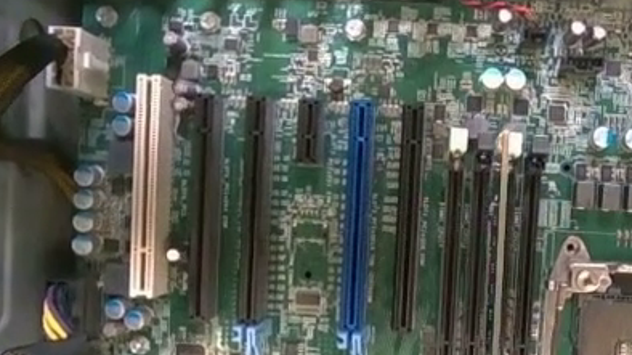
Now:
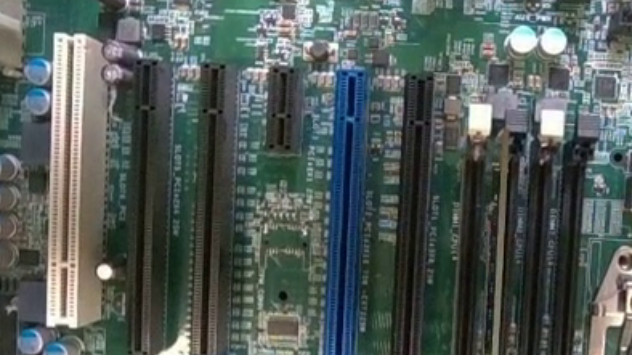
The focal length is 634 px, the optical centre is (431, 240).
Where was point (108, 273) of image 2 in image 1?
[175, 256]
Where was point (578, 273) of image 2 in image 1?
[535, 257]
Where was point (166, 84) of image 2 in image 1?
[219, 111]
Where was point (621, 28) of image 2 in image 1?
[567, 69]
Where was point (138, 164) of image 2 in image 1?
[198, 173]
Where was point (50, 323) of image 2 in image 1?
[132, 294]
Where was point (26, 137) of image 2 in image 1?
[112, 152]
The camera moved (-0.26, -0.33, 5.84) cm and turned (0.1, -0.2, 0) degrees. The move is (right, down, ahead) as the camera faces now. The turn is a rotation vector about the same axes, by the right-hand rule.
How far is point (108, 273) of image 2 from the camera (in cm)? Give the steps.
Match in image 1: (175, 256)
Lens distortion: small
Corrected for the turn = (175, 256) rotated by (-0.1, 0.2, 0) degrees = (178, 257)
Disparity in x = 178 − 108 = 70 px
Pixels from centre = 178 − 431 = -253 px
Depth = (focal length × move right − pixels from centre × move ahead) ÷ disparity = (634 × (-0.26) − (-253) × 5.84) ÷ 70 = (-164.84 − (-1477.52)) ÷ 70 = 1312.68 ÷ 70 = 18.8 cm
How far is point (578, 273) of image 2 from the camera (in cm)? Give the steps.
Match in image 1: (535, 257)
Lens distortion: small
Corrected for the turn = (535, 257) rotated by (-0.1, 0.2, 0) degrees = (537, 258)
Disparity in x = 537 − 578 = -41 px
Pixels from centre = 537 − 431 = 106 px
Depth = (focal length × move right − pixels from centre × move ahead) ÷ disparity = (634 × (-0.26) − 106 × 5.84) ÷ (-41) = (-164.84 − 619.04) ÷ (-41) = -783.88 ÷ (-41) = 19.1 cm
